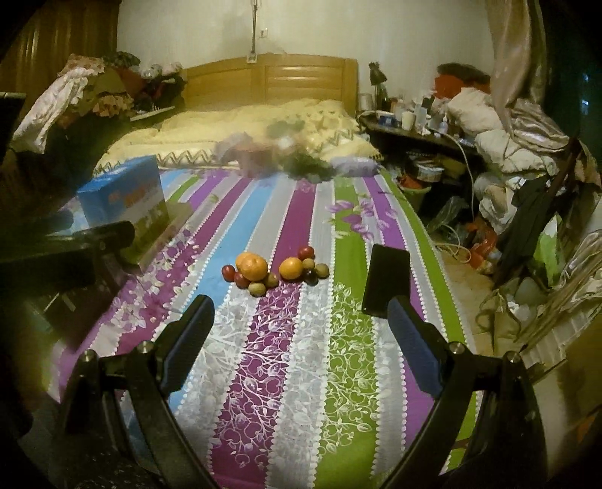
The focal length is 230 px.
**Of the spot at pixel (x=187, y=94) and the spot at pixel (x=371, y=287), which one is farther from the camera?**
spot at pixel (x=187, y=94)

**I'd like to know the distance between the spot at pixel (x=152, y=260) and the spot at pixel (x=487, y=190). I need it in inches. Digits only.**
56.4

**Estimate how far from the lens the spot at pixel (x=435, y=351) is. I need it in inches. Digits only.**
2.6

**how far is the spot at pixel (x=435, y=351) from the spot at pixel (x=187, y=94) in real life
I need it in inches. Digits only.**
85.5

**Which is the more distant of the spot at pixel (x=487, y=190) and the spot at pixel (x=320, y=296)?**
spot at pixel (x=487, y=190)

